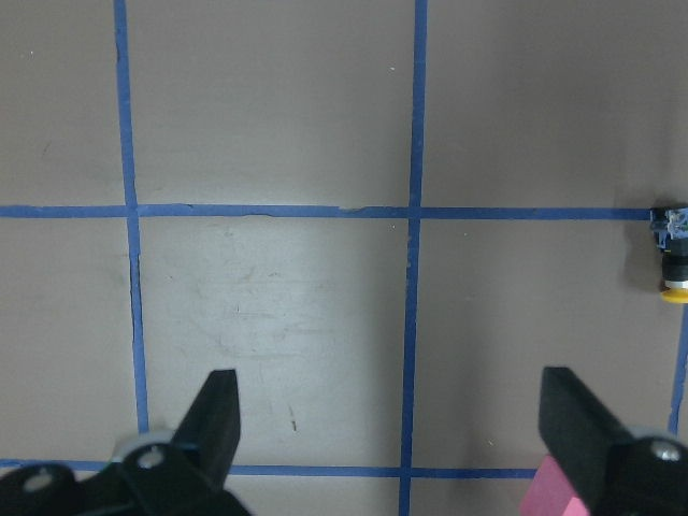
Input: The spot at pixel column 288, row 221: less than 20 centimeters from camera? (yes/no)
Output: No
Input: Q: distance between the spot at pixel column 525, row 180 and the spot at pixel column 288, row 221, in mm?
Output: Around 198 millimeters.
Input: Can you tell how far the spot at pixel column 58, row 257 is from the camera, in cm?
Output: It's about 42.7 centimeters away.
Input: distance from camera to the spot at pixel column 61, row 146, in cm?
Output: Estimated at 41.1 centimeters.
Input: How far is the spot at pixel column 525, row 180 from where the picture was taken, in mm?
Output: Estimated at 413 millimeters.
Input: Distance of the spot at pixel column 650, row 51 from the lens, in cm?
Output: 39.5 centimeters or so.
